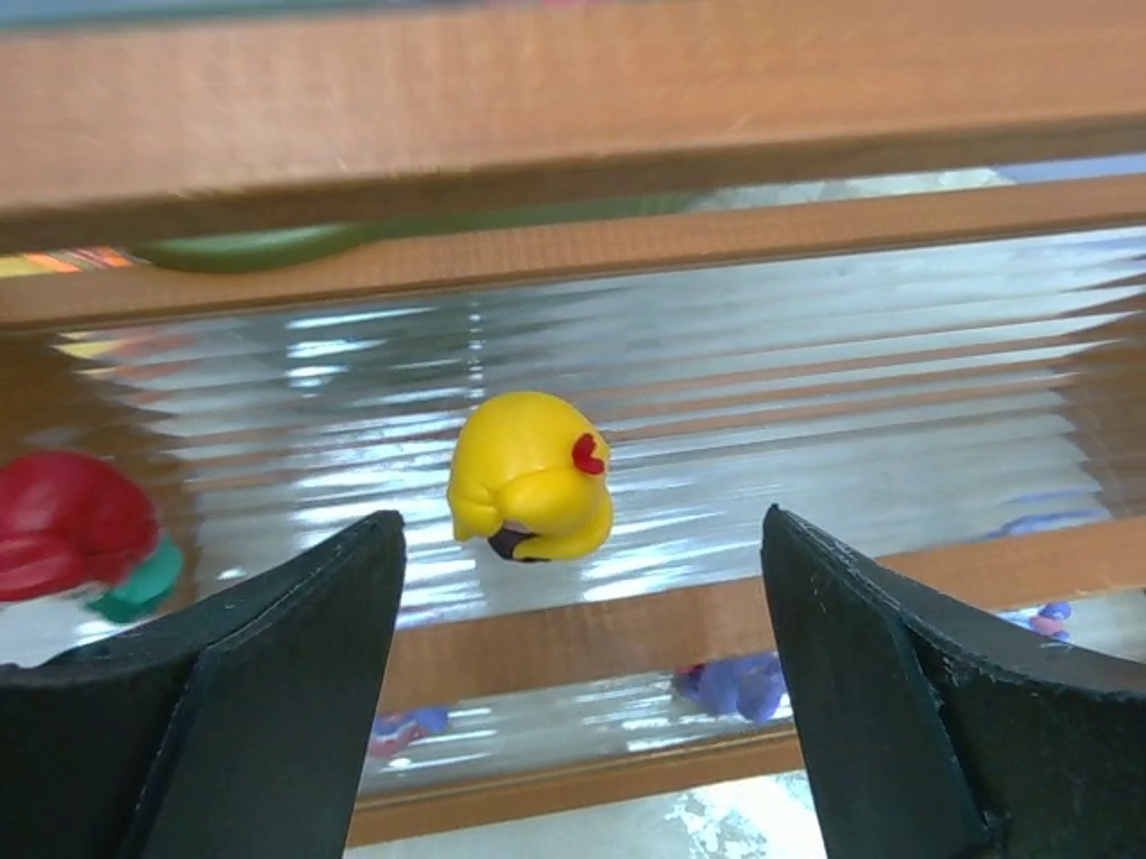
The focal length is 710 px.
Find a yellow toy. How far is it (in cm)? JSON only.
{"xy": [529, 473], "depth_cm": 14.7}
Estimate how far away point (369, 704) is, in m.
0.12
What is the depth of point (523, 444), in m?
0.15
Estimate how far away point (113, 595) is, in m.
0.17
